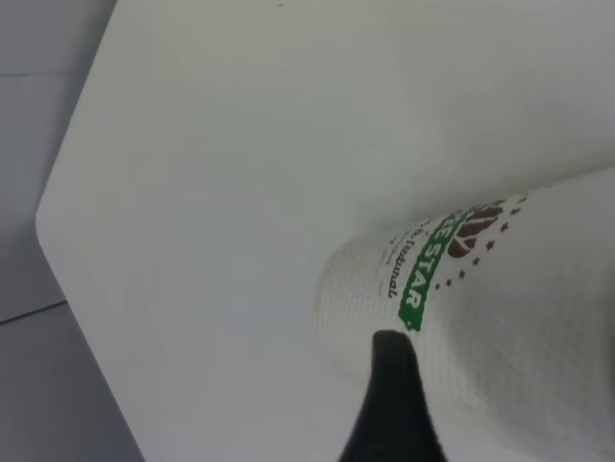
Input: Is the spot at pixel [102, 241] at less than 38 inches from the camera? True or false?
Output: true
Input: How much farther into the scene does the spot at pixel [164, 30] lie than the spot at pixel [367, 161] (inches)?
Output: about 3.0 inches
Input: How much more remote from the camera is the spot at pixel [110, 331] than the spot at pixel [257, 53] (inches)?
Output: about 7.4 inches
